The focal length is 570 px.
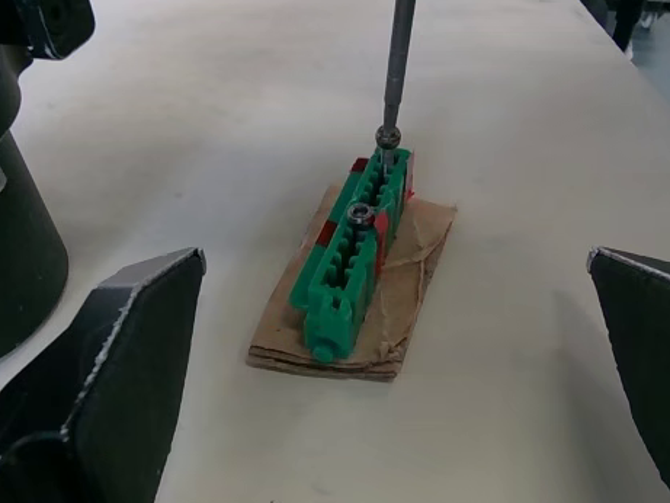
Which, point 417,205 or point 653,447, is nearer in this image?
point 653,447

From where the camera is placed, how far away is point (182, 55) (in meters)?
0.191

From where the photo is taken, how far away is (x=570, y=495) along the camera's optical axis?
0.087m

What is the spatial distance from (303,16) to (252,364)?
0.152 metres

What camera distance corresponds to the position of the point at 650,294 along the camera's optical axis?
0.082m

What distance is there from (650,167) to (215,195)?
111 millimetres

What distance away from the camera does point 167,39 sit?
200 mm

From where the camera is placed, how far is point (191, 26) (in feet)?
0.682

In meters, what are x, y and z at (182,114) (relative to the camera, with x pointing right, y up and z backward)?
(-0.044, 0.040, -0.165)

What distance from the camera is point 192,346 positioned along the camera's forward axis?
108mm

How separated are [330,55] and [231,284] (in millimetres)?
103

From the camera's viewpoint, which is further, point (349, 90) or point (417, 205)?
point (349, 90)

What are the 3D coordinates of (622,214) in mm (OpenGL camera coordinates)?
(67, 9, -131)

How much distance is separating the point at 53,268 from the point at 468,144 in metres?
0.104

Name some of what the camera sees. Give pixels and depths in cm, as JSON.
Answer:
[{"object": "small green block", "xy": [353, 255], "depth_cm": 10.4}]

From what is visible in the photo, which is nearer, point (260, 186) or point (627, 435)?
point (627, 435)

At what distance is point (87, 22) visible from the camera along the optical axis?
0.277 feet

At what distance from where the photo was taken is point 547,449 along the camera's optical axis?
9.2cm
